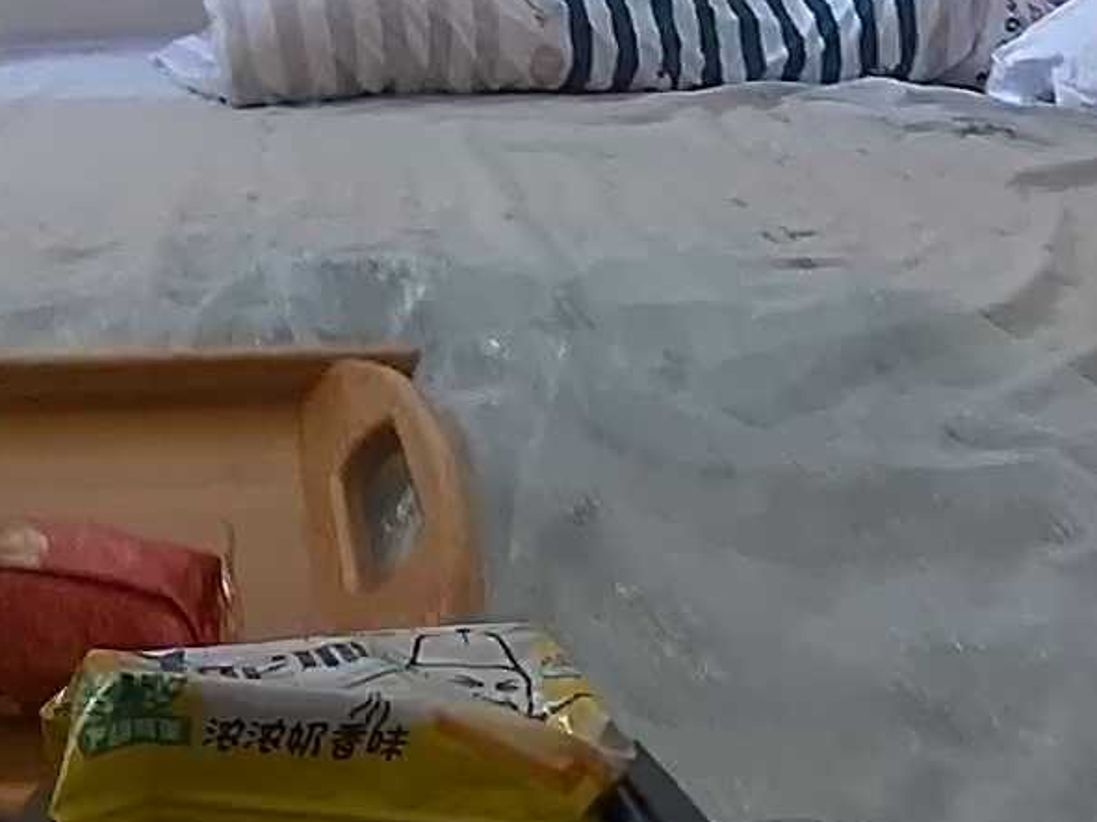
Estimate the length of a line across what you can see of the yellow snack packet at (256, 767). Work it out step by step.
Physical size ≈ 5.1 cm
Opposite edges: (54, 767), (619, 767)
Size in pixels = 619 - 54 = 565 px
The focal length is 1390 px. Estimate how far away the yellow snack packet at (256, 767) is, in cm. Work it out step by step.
Distance = focal length × physical size / size in pixels = 1390 × 5.1 / 565 = 12.5 cm
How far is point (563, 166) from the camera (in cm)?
92.0
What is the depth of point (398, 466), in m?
0.393
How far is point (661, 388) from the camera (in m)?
0.434
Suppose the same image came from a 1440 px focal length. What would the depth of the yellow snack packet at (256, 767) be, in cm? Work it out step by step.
Distance = focal length × physical size / size in pixels = 1440 × 5.1 / 565 = 13.0 cm
